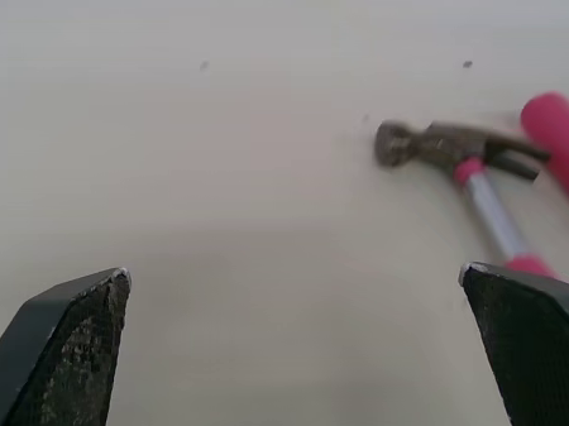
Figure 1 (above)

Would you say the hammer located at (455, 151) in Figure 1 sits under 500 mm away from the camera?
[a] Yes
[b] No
a
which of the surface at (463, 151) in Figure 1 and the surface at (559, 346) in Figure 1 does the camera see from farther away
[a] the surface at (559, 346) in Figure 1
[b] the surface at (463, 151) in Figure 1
b
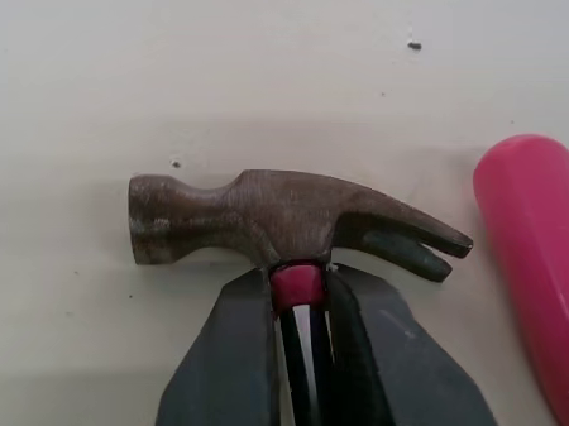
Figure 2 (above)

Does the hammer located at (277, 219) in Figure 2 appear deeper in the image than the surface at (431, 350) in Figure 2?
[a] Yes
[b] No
a
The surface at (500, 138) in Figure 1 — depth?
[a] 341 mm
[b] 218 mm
b
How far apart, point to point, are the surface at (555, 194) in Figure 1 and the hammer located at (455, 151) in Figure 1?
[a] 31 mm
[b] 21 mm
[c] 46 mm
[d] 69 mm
c
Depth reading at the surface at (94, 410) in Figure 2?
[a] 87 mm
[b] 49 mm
a
